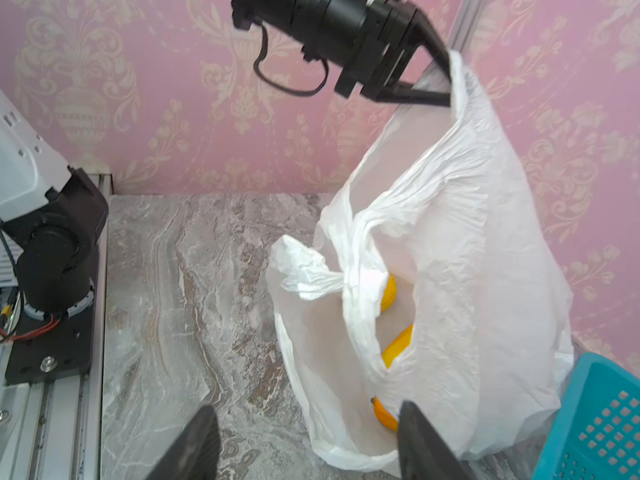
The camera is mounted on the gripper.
In terms of distance to the camera, which is greater: point (604, 462) or point (47, 408)?
1: point (47, 408)
2: point (604, 462)
2: point (604, 462)
Which is the more faraway one, point (287, 142) or point (7, 431)?
1: point (287, 142)
2: point (7, 431)
1: point (287, 142)
closer one? point (450, 472) / point (65, 475)
1: point (450, 472)
2: point (65, 475)
1: point (450, 472)
Point (167, 278) — depth?
1: 1031mm
2: 99mm
3: 472mm
4: 216mm
3: 472mm
Judging from the image, how far is point (47, 408) from point (287, 142)?
1: 1129mm
2: 321mm
3: 602mm
3: 602mm
What's the straight distance from point (65, 475) over to point (167, 278)?
1: 234mm
2: 166mm
1: 234mm
